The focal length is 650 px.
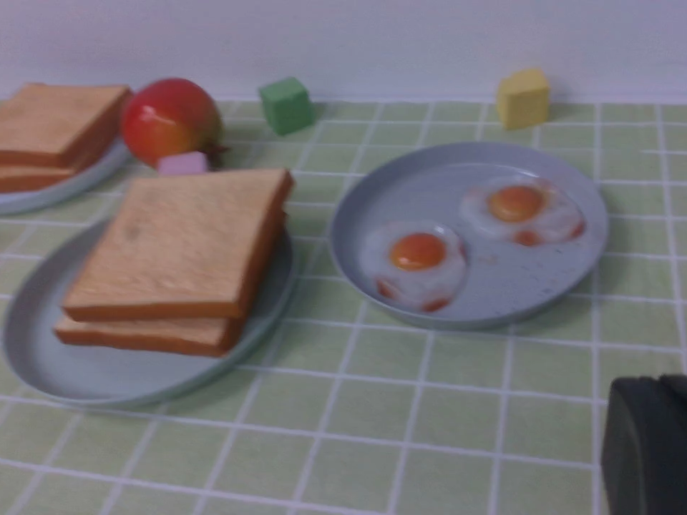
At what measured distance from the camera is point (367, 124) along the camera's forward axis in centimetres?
58.6

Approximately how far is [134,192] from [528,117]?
1.037 feet

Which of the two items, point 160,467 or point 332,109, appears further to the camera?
point 332,109

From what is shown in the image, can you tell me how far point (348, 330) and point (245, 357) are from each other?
65 mm

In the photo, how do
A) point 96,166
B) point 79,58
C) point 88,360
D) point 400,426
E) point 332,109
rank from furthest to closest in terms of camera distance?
point 79,58 → point 332,109 → point 96,166 → point 88,360 → point 400,426

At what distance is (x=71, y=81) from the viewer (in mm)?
705

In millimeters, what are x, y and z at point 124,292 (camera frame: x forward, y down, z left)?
(400, 21, 130)

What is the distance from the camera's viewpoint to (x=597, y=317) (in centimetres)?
38.0

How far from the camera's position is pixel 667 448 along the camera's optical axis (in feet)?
0.282

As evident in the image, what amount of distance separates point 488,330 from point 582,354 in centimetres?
5.6

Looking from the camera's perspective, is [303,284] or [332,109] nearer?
[303,284]

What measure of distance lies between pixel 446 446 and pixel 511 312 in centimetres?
8.8

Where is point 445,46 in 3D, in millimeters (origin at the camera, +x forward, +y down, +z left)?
(565, -184, -89)

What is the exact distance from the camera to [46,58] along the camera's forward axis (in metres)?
0.693

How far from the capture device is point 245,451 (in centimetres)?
35.1

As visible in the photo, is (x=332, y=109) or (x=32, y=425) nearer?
(x=32, y=425)

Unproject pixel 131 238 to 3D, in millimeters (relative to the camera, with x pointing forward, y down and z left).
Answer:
(432, -12, 136)

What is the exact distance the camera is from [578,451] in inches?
12.50

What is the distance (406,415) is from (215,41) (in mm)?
427

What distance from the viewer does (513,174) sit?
48.7 cm

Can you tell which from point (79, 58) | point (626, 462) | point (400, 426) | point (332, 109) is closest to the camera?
point (626, 462)

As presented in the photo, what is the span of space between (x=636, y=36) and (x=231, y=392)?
417 mm

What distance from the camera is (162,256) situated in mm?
412
